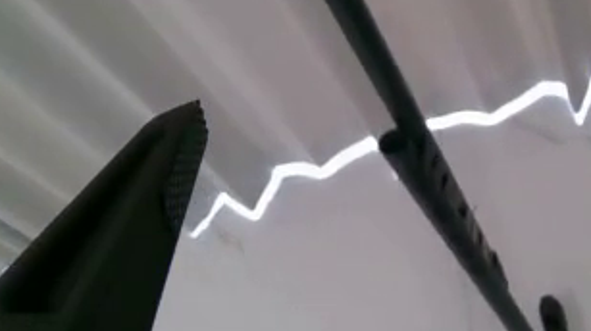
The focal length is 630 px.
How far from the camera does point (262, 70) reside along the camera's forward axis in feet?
4.246

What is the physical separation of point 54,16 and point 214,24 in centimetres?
27.4

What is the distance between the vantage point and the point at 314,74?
50.53 inches

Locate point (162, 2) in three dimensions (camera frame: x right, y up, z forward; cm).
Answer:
(-23.5, 29.8, 117.6)

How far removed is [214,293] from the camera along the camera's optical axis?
4.825 ft

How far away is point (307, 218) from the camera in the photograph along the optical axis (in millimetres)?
1467

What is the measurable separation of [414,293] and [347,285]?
152 mm

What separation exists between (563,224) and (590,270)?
10.9 cm

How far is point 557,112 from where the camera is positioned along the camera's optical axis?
1.290 meters

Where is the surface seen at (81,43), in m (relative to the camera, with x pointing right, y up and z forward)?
(-0.384, 0.226, 1.208)

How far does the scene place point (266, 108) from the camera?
1383 millimetres

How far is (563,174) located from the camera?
1.200m

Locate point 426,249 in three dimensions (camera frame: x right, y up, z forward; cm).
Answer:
(27.3, -17.3, 126.8)

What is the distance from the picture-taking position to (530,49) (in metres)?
1.236

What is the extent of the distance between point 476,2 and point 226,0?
0.473 metres

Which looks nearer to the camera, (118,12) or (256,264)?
(118,12)

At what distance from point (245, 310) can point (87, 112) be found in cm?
53.0

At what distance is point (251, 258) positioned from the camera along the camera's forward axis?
148.1 cm

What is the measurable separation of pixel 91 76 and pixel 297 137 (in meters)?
0.451
